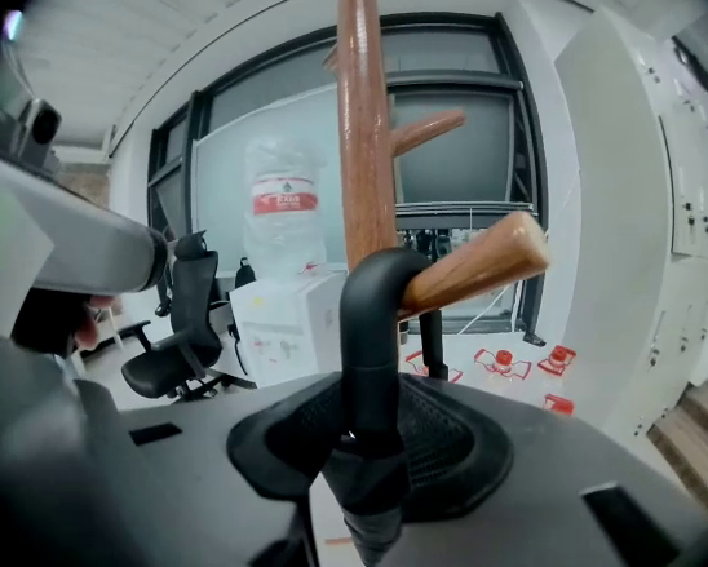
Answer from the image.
pixel (x=501, y=196) depth value (millimeters): 978
depth at pixel (x=460, y=366) (millimeters): 676
farthest of pixel (x=199, y=266) and pixel (x=295, y=279): pixel (x=199, y=266)
which nearer pixel (x=315, y=273) or pixel (x=318, y=142): pixel (x=315, y=273)
depth of pixel (x=450, y=233) (millimeters): 1208
pixel (x=199, y=266) to pixel (x=450, y=233) straight line (millimeters): 1643
